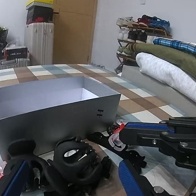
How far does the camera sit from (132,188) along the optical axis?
7.5cm

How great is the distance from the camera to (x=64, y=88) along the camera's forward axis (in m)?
0.26

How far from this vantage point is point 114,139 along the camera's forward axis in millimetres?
161

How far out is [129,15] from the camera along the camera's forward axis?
5.860 feet

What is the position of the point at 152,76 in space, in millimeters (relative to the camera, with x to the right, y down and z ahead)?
(202, -83, 495)

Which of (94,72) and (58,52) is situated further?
(58,52)

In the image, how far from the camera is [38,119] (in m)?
0.14

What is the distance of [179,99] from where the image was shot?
1.383 feet

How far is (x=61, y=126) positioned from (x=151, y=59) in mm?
434

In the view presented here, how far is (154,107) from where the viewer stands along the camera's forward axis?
14.95 inches

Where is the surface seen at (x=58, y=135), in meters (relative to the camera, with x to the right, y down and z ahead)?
(-0.047, 0.045, 0.162)

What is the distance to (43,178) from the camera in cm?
10.8

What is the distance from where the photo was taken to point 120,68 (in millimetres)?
1866

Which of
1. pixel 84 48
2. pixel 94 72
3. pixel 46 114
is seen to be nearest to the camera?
pixel 46 114

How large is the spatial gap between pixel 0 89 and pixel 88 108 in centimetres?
13.4

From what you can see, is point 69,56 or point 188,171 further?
point 69,56

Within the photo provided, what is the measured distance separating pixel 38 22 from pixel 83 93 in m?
1.69

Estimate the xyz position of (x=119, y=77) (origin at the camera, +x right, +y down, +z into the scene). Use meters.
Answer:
(0.097, -0.093, 0.621)

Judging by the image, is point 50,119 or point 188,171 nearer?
point 50,119

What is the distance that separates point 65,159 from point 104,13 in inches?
100.46

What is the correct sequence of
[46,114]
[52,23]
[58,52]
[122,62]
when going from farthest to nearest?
[58,52], [122,62], [52,23], [46,114]

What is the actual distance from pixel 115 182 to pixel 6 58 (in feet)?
4.92

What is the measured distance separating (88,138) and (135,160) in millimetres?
76
